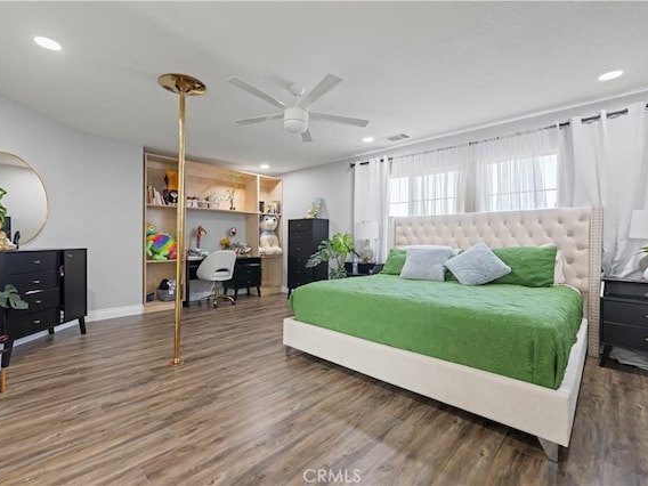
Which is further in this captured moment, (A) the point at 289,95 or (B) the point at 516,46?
(A) the point at 289,95

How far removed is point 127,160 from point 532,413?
5.16 m

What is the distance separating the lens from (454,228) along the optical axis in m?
4.00

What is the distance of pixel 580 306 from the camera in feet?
8.97

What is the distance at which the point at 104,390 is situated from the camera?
213 centimetres

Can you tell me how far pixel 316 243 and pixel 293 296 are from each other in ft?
8.20

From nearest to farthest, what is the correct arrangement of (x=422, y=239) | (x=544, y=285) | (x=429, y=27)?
1. (x=429, y=27)
2. (x=544, y=285)
3. (x=422, y=239)

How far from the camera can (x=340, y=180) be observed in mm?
5478

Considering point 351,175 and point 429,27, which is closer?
point 429,27

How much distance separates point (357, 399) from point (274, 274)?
14.8 ft

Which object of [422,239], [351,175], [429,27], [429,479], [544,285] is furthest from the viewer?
[351,175]

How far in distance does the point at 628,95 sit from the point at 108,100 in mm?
5083

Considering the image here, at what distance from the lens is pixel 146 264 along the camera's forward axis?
4645mm

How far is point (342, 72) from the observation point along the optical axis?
2.58 meters

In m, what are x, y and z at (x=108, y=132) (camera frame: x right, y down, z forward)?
(-2.82, -1.44, 3.91)

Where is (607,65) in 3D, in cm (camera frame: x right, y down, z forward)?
(227, -142, 256)

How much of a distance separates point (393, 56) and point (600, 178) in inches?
96.2

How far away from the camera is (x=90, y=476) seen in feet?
4.41

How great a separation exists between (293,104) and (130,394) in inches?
102

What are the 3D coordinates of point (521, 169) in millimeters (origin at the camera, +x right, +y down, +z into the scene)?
(2266, -847, 3625)

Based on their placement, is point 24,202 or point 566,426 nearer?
point 566,426

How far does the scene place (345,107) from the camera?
3277mm

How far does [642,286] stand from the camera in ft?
8.93
